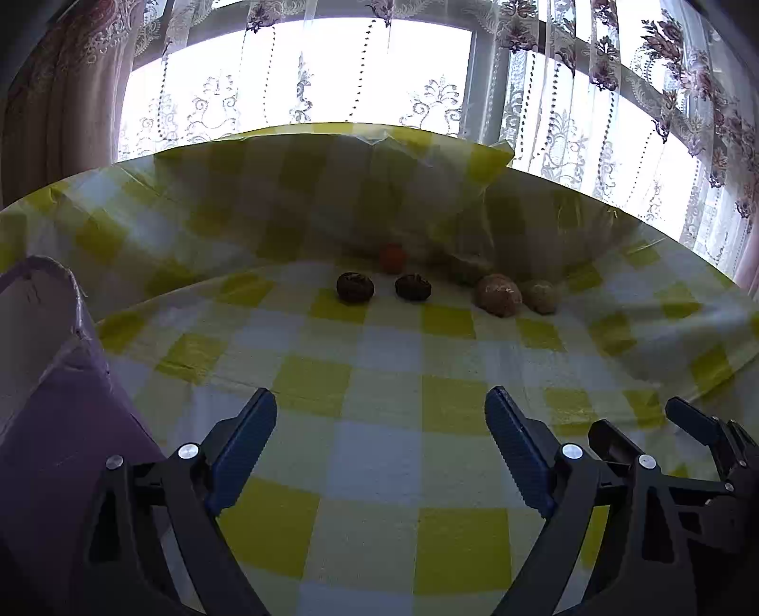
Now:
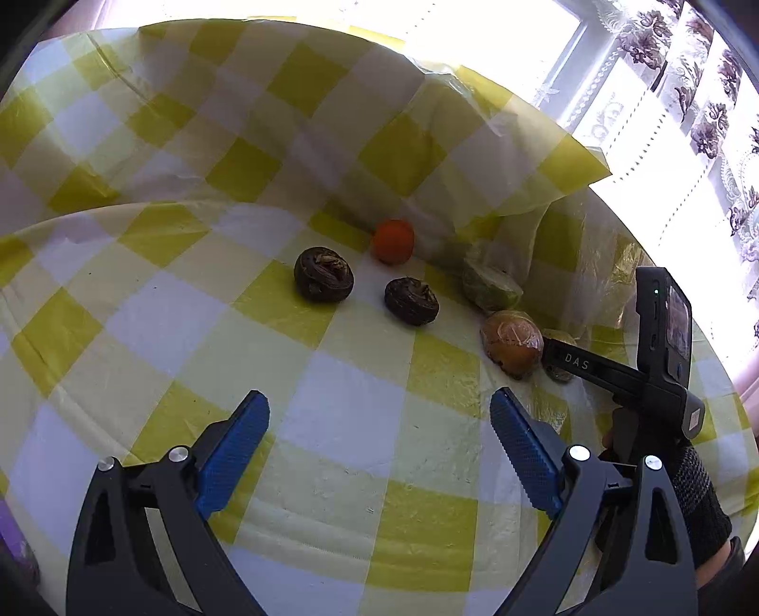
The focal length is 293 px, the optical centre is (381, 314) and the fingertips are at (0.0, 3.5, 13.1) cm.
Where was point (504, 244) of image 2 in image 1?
[468, 233]
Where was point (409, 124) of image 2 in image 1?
[376, 183]
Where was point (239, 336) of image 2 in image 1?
[317, 327]
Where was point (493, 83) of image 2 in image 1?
[417, 130]
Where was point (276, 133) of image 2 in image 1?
[295, 213]
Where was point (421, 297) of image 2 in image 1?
[417, 282]
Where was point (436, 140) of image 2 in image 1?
[395, 186]
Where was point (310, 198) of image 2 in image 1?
[331, 249]
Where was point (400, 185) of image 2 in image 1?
[385, 221]
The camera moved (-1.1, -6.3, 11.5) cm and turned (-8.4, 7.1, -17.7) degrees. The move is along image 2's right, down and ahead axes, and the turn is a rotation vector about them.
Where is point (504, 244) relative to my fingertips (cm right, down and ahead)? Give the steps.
Match in image 1: (468, 233)
Lens distortion: small
Corrected for the turn = (468, 233) rotated by (8.4, -7.1, 17.7) degrees = (460, 215)
Disparity in x = 460 - 504 = -44 px
Pixels from centre = 460 - 381 = 79 px
Depth = (focal length * move right - pixels from centre * move ahead) / disparity = (293 * (-1.1) - 79 * 11.5) / (-44) = (-322.3 - 908.5) / (-44) = -1230.8 / (-44) = 28.0 cm
Right of the camera ~ 12.9 cm
Down from the camera ~ -7.3 cm
From the fingertips = (right, down, depth) - fingertips = (12.9, -7.3, 28.0) - (0.0, 3.5, 13.1) = (12.9, -10.8, 14.9) cm
Between the fingers? no
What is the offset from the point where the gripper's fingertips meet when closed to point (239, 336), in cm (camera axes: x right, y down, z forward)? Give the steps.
Match in image 1: (317, 327)
Lens distortion: small
Corrected for the turn = (317, 327) rotated by (8.4, -7.1, 17.7) degrees = (283, 257)
Disparity in y = 257 - 336 = -79 px
Pixels from centre = 257 - 314 = -57 px
Depth = (focal length * move down - pixels from centre * move ahead) / disparity = (293 * (-6.3) - (-57) * 11.5) / (-79) = (-1845.9 - (-655.5)) / (-79) = -1190.4 / (-79) = 15.1 cm
Right of the camera ~ -8.0 cm
Down from the camera ~ 1.2 cm
From the fingertips = (right, down, depth) - fingertips = (-8.0, 1.2, 15.1) - (0.0, 3.5, 13.1) = (-8.0, -2.3, 2.0) cm
Between the fingers? no
